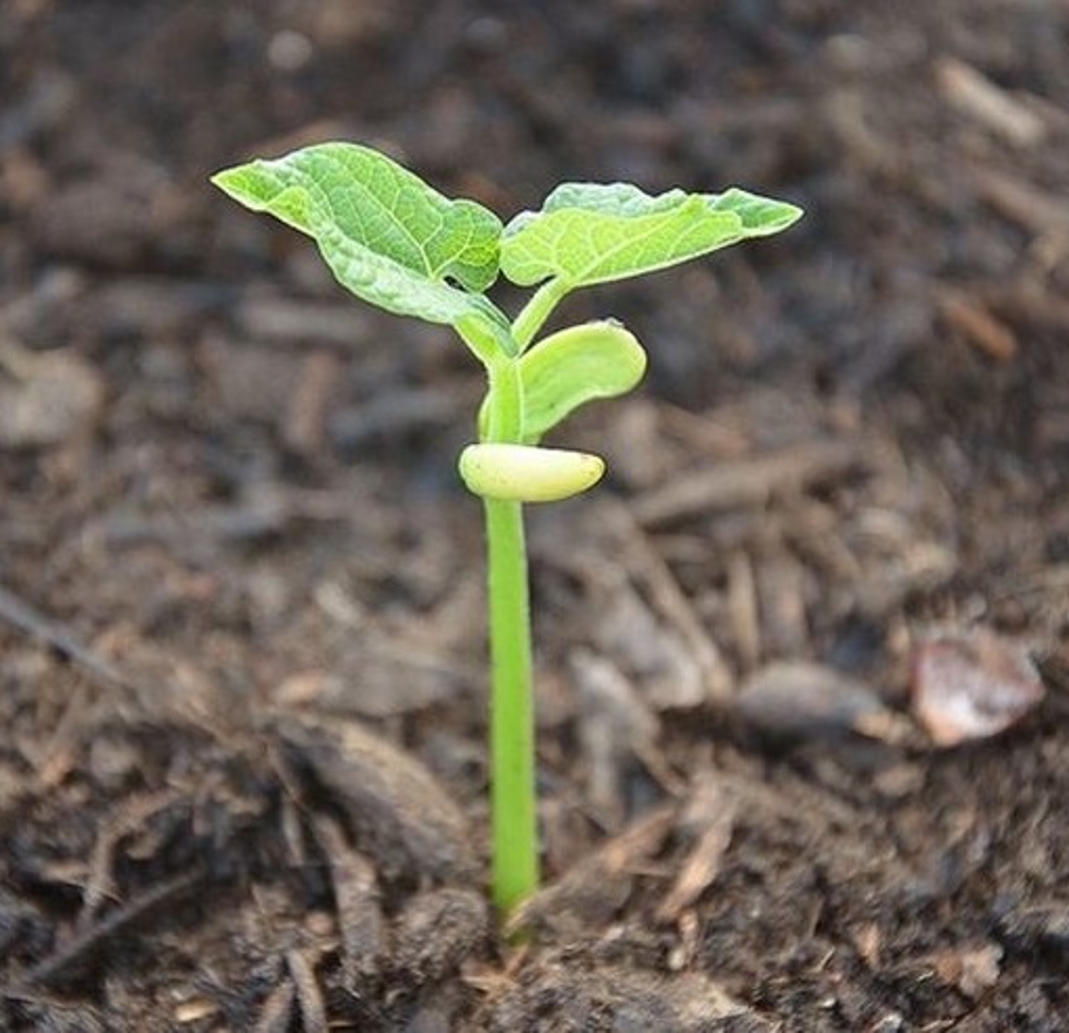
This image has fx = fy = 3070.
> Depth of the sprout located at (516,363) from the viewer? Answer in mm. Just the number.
352
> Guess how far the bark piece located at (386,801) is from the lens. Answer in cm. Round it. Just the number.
40
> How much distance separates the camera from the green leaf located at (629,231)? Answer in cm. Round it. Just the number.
34
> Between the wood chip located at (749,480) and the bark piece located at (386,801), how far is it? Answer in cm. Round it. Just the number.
10
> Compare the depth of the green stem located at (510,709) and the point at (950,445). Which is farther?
point at (950,445)
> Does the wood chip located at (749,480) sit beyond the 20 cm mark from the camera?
Yes
